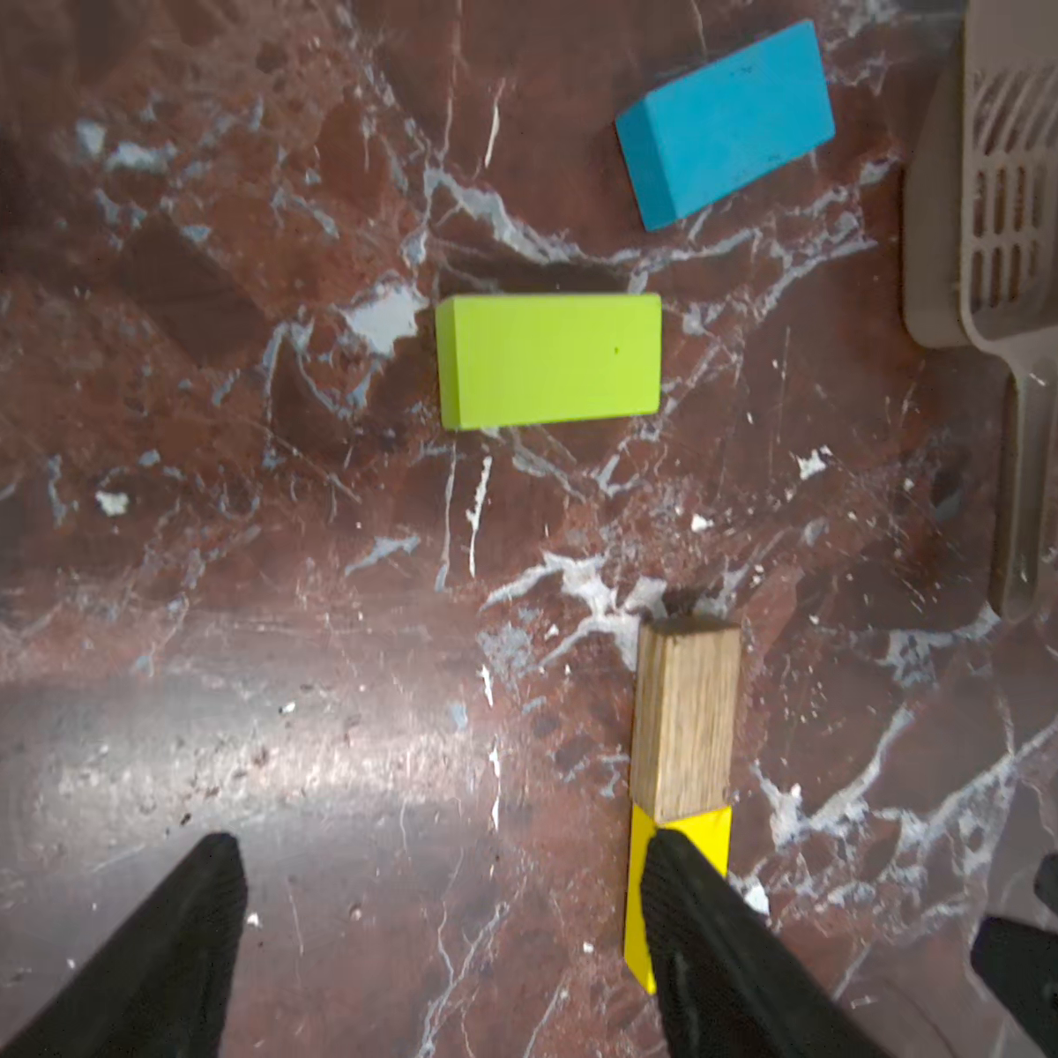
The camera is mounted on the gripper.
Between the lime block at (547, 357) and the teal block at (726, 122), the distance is 8.1 cm.
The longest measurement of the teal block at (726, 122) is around 6.4 cm.
